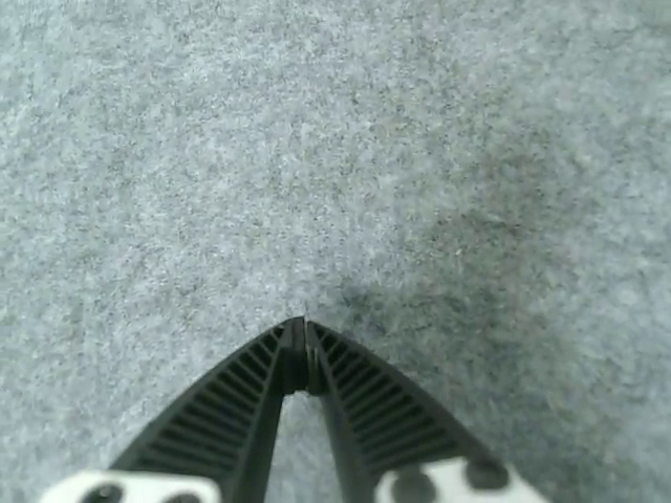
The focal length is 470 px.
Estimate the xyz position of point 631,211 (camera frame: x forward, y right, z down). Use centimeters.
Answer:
(16.3, 10.2, -1.4)

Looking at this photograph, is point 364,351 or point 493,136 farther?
point 493,136

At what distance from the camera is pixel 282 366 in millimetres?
116

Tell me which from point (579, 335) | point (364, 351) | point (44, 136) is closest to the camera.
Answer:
point (364, 351)

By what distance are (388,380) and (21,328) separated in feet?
0.498

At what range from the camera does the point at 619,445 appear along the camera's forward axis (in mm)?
141

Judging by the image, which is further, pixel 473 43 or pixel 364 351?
pixel 473 43

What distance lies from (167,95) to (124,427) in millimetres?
134

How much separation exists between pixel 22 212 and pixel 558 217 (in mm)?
208

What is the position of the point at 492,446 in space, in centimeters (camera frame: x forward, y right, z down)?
(14.6, 4.8, 6.0)

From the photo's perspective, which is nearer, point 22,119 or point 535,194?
point 535,194

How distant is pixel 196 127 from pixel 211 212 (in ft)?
0.131

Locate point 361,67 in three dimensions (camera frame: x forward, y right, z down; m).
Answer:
(0.196, 0.011, -0.076)

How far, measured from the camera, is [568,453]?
142 mm

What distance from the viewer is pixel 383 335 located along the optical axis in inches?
6.32

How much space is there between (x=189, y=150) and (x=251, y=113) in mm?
29

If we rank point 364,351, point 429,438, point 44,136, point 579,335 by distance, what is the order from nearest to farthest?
point 429,438 → point 364,351 → point 579,335 → point 44,136

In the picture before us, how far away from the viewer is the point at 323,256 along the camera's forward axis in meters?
0.172

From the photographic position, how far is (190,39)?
213 millimetres

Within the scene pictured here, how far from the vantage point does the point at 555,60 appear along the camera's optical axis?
0.606ft

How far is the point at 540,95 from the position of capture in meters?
0.181

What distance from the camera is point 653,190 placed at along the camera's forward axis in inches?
6.45

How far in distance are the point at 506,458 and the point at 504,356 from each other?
30 mm
